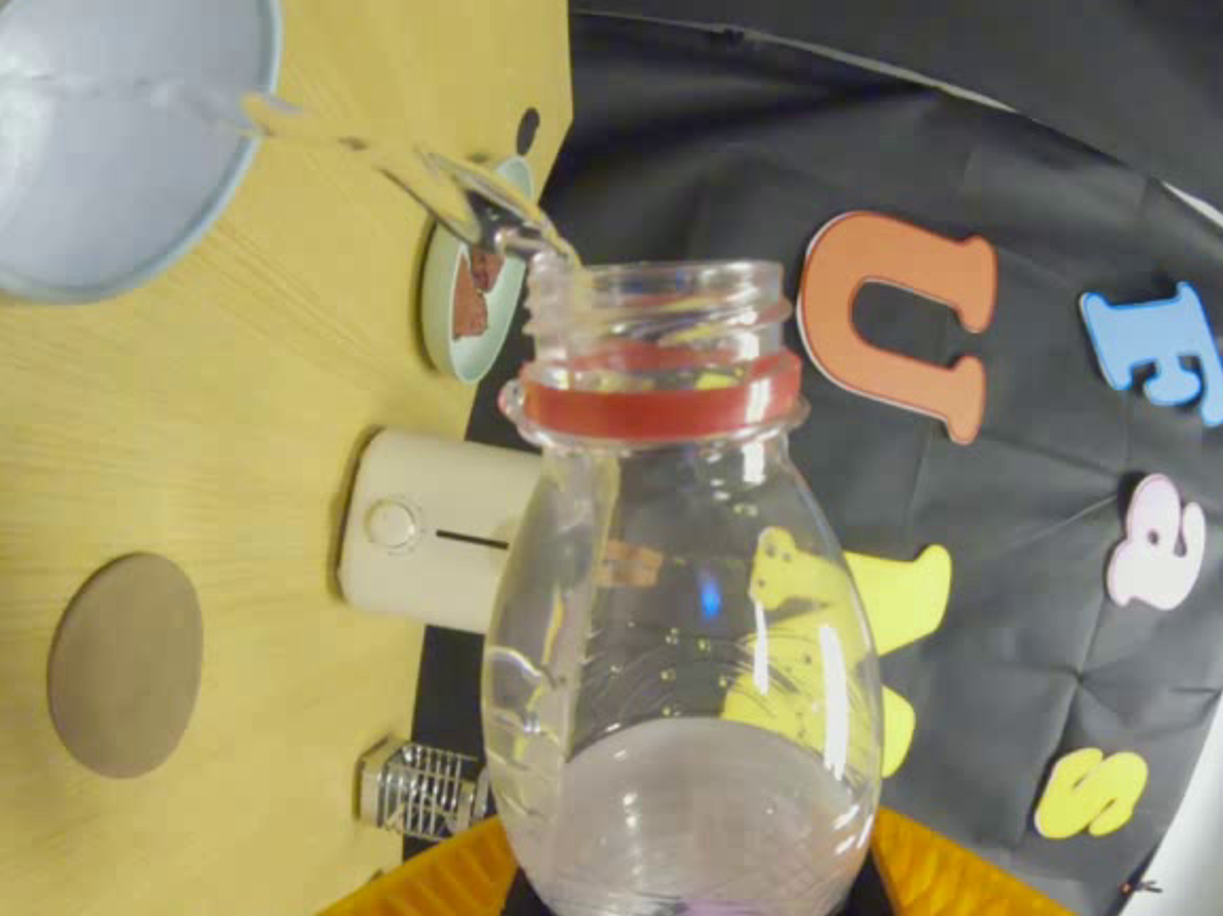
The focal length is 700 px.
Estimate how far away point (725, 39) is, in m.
0.78
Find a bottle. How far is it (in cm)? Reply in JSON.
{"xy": [681, 692], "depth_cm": 8.5}
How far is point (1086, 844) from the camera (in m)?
1.01
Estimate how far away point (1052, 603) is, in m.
0.95
